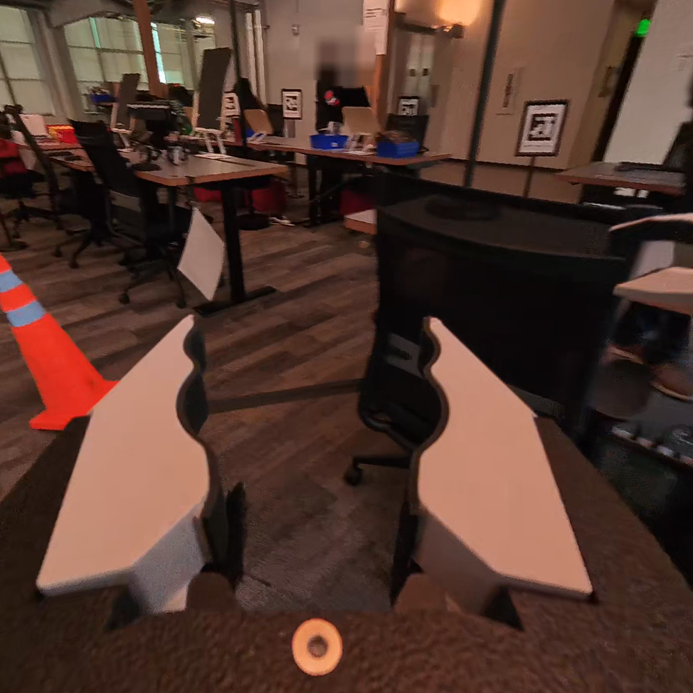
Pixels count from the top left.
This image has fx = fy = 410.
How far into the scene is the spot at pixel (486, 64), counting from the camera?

Estimated at 1549 mm.

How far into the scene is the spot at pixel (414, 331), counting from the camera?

Estimated at 983 mm.

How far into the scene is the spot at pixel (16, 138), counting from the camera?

Estimated at 3766 mm.

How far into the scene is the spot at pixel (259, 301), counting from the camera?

Estimated at 2712 mm.

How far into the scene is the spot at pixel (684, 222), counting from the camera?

Estimated at 290 mm.

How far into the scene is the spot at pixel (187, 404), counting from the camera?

Estimated at 93 mm.

